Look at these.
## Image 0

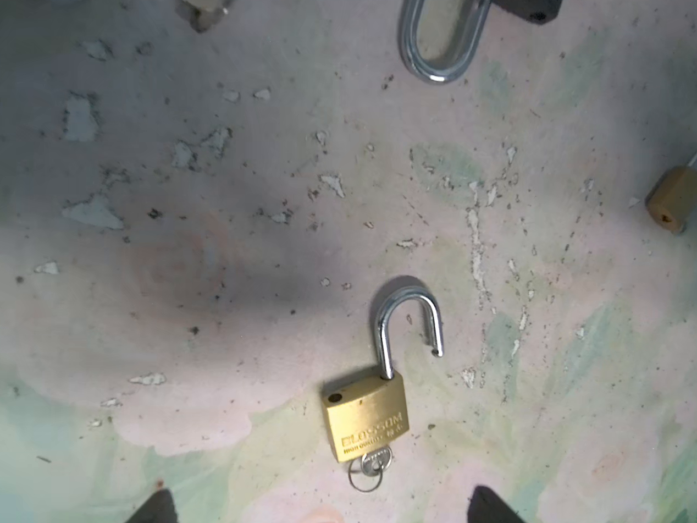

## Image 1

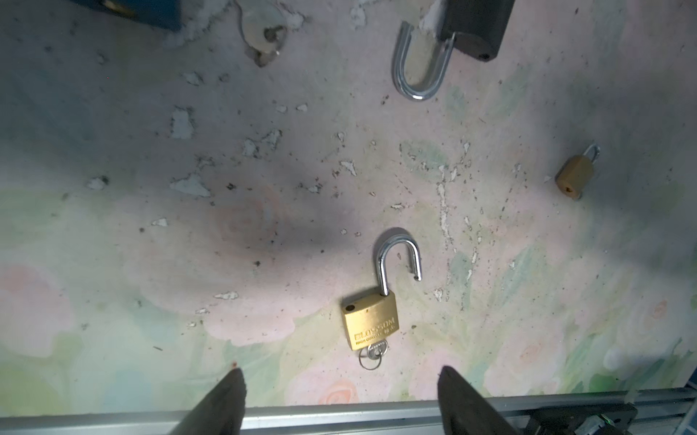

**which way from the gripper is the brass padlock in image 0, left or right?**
right

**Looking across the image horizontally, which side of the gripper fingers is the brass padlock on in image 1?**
right

